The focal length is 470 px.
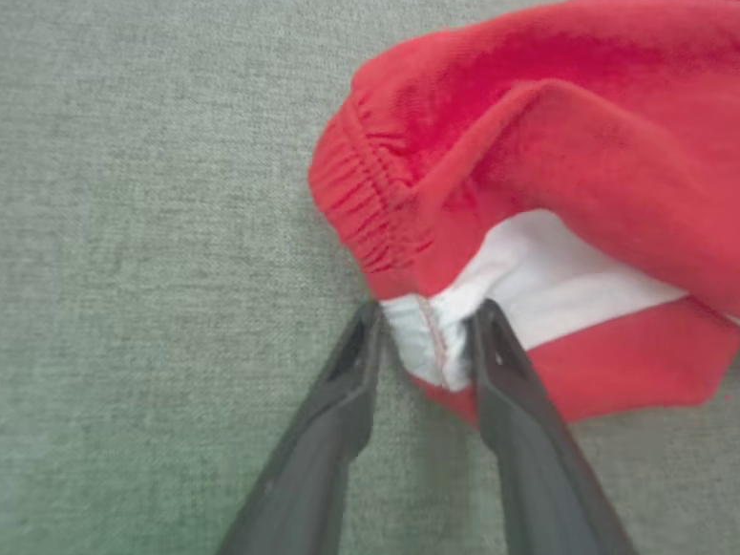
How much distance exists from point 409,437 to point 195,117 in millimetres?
106

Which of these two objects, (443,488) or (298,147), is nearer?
(443,488)

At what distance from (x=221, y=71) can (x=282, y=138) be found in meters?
0.033

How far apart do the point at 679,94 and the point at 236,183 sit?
0.396ft

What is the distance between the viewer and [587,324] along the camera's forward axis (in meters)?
0.112

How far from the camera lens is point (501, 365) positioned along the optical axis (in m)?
0.085

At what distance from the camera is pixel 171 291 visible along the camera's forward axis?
0.369 feet

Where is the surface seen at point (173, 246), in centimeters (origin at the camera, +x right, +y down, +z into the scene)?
(-4.7, -0.7, 11.8)

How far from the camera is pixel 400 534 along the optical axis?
0.097 meters

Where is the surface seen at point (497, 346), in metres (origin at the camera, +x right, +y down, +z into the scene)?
(0.026, 0.014, 0.090)

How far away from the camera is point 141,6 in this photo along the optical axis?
0.530ft

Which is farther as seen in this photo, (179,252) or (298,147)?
(298,147)

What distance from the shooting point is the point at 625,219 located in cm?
10.0

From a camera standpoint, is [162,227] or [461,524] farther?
[162,227]

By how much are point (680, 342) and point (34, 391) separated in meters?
0.149

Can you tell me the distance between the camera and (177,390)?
103 millimetres

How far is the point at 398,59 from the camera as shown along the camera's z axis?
0.107 metres

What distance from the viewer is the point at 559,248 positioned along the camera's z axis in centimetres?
11.2

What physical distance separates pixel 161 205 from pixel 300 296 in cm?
4.2

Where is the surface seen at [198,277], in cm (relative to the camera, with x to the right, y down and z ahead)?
(-4.0, 0.0, 11.5)

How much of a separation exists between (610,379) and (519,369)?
4.1 cm
